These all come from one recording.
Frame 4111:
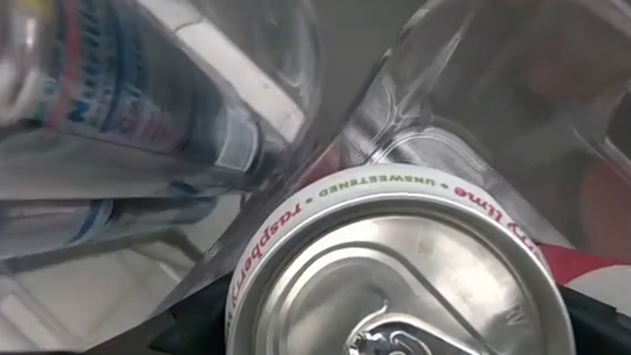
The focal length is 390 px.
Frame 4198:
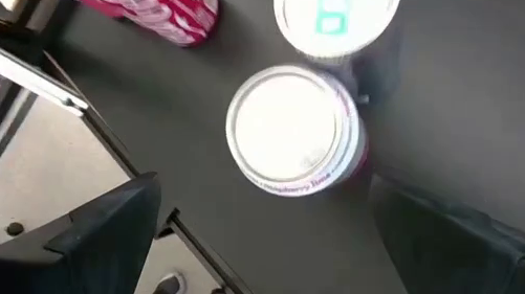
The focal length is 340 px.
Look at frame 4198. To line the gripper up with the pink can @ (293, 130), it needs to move eighteen millimetres to the right.
